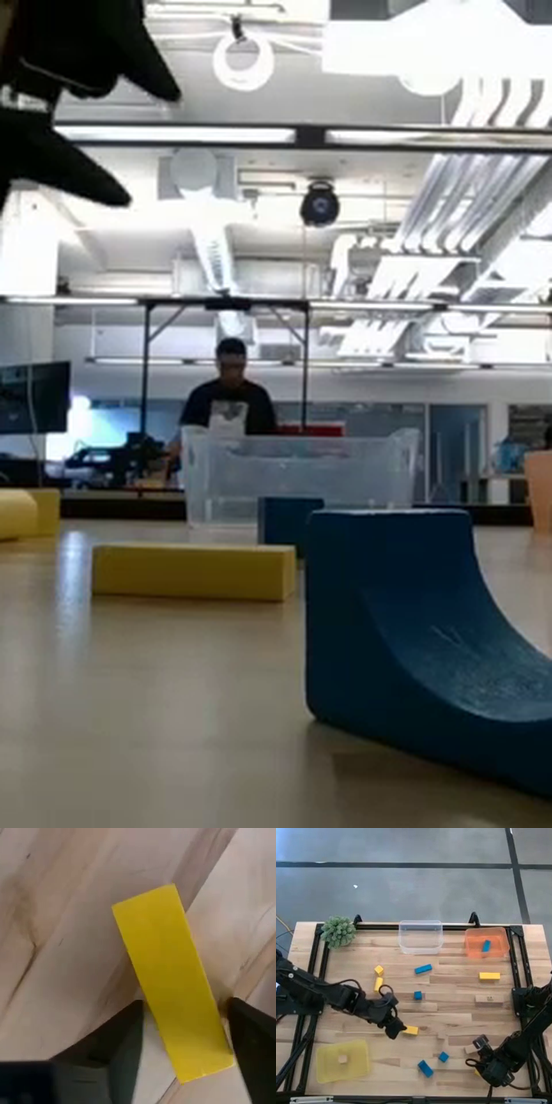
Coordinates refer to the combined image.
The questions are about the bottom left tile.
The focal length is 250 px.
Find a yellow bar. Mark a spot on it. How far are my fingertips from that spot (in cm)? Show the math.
Where the fingertips would meet: at (188, 1008), depth ~ 10.9 cm
Yellow bar: at (173, 978), depth ~ 9.2 cm
Ahead = object depth - fingertip depth = 9.2 - 10.9 = -1.7 cm
Right of the fingertips ~ -0.7 cm
Down from the fingertips ~ -1.4 cm
Total distance = sqrt(ahead**2 + right**2 + down**2) = sqrt((-1.7)**2 + (-0.7)**2 + (-1.4)**2) = 2.3 cm
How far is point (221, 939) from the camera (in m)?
0.105
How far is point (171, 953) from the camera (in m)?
0.091
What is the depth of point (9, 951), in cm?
10.6
